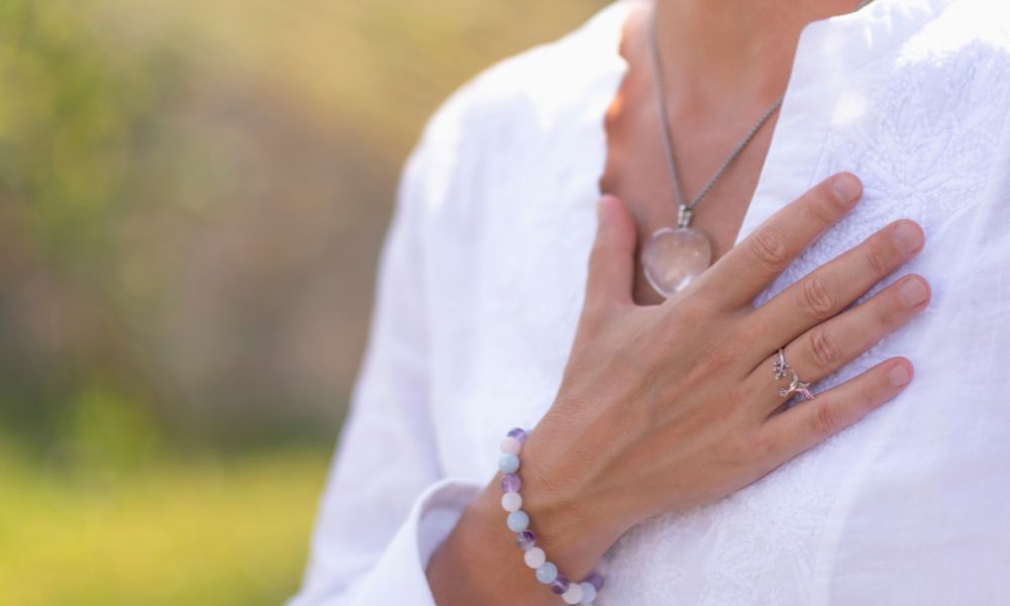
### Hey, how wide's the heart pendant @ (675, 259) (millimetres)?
~27 millimetres.

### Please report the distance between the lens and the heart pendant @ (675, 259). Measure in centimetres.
~61.5 centimetres.

